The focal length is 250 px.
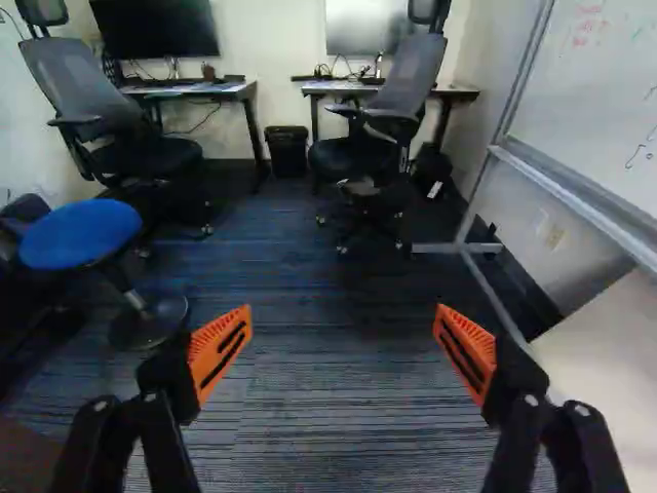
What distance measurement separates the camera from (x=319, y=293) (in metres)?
1.295

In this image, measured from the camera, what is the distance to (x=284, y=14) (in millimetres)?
1734

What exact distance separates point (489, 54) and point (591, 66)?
1225 millimetres

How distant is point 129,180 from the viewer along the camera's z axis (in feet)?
4.277

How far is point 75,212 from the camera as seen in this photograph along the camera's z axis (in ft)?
2.566

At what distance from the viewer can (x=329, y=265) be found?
1456 mm

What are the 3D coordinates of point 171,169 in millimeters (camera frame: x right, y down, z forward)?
(-880, -460, 1295)

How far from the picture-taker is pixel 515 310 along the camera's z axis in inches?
46.38

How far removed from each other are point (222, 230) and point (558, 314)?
1.947 meters

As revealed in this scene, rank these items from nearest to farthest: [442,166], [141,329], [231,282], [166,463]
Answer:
[166,463] → [141,329] → [231,282] → [442,166]

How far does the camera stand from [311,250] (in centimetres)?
156.4

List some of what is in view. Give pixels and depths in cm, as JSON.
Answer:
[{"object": "blue stool", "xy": [82, 234], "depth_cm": 74.7}, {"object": "bin", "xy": [287, 150], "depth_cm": 220.8}]

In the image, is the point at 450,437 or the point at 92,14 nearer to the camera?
the point at 450,437

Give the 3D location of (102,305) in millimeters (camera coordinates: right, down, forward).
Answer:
(-1167, 244, 1196)

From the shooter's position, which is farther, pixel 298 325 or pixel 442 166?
pixel 442 166

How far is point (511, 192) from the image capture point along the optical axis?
137.5 cm

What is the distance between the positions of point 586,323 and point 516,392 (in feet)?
3.430

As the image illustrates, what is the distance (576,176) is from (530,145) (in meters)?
0.243
